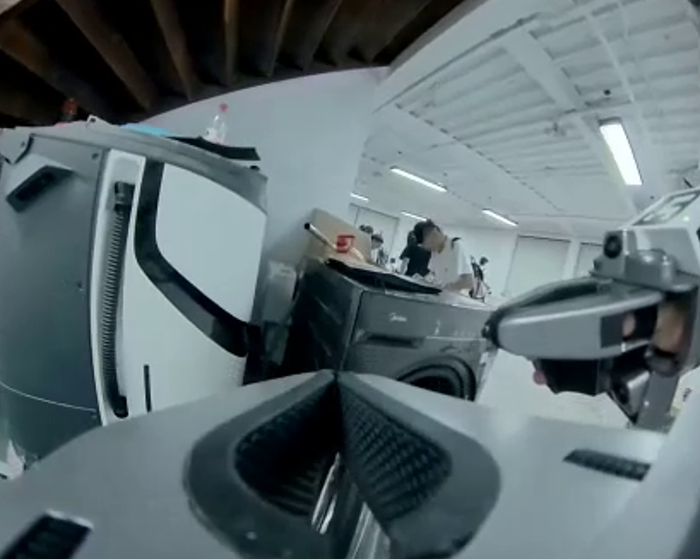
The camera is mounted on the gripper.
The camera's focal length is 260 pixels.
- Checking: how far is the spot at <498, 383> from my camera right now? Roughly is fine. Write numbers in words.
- two hundred eighty-four centimetres
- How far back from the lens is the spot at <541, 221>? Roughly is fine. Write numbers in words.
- four hundred eighty-seven centimetres
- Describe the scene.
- A gripper's dark, textured fingers point into a bright indoor space with a white ceiling and strip lights. A dark front-loading washing machine stands ahead, with a grey and white appliance-like cabinet on the left and another gripper-like device on the right. Several people are in the background, and dark wooden beams or steps show overhead.
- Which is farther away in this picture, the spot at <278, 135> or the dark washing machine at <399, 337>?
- the spot at <278, 135>
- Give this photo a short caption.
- Gripper facing a washing machine indoors
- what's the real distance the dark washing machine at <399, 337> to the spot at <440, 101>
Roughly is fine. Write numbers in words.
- two hundred sixty-six centimetres
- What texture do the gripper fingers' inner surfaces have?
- They have a dark, grid-like textured pattern.
